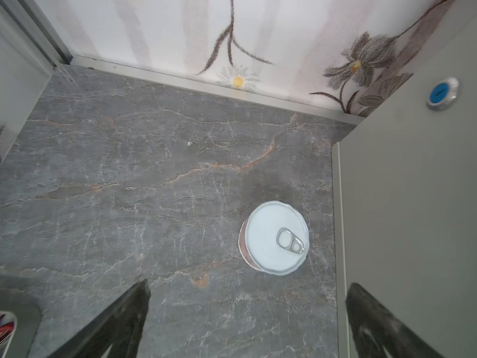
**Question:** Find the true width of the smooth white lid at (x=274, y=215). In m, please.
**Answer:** Approximately 0.073 m.

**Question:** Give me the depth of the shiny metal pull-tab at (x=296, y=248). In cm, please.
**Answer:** The depth is 22.4 cm.

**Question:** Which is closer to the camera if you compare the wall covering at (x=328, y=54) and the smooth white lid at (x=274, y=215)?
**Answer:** It looks like the smooth white lid is nearer.

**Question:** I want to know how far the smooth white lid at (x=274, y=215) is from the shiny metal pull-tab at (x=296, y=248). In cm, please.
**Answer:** I'd say 4.1 cm.

